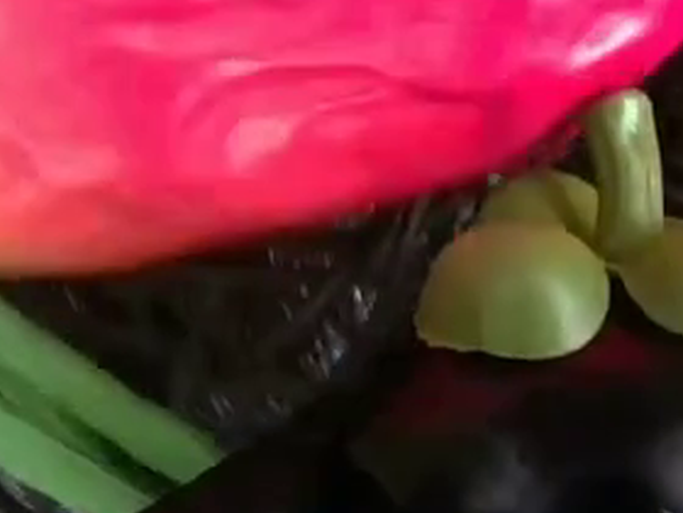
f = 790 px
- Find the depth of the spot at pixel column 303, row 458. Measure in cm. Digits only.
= 8.5
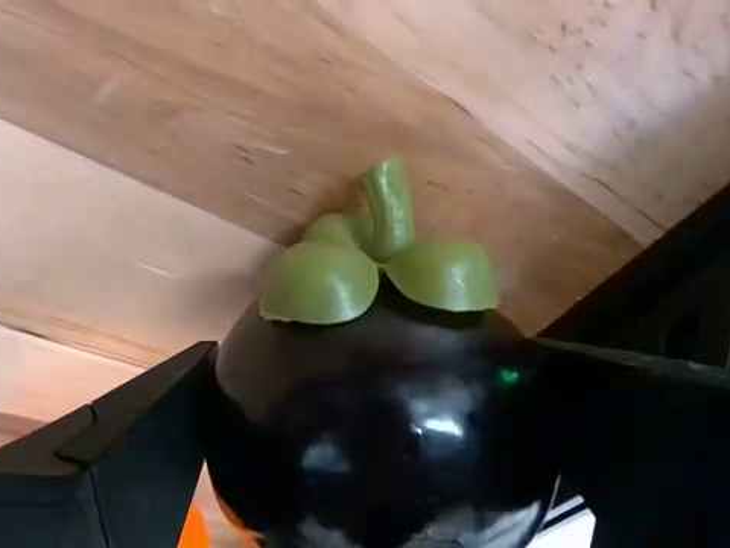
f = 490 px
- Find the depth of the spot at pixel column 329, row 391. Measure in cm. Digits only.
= 7.8
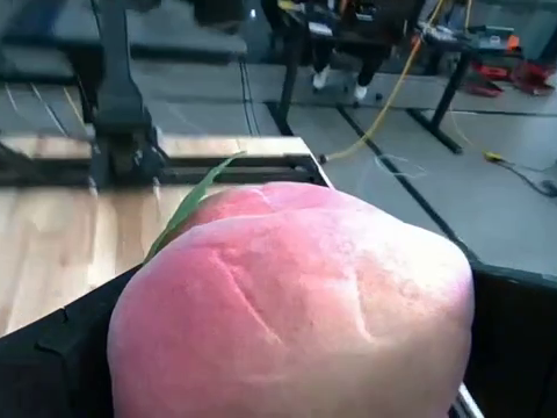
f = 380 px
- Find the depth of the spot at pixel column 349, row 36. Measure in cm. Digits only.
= 218.0
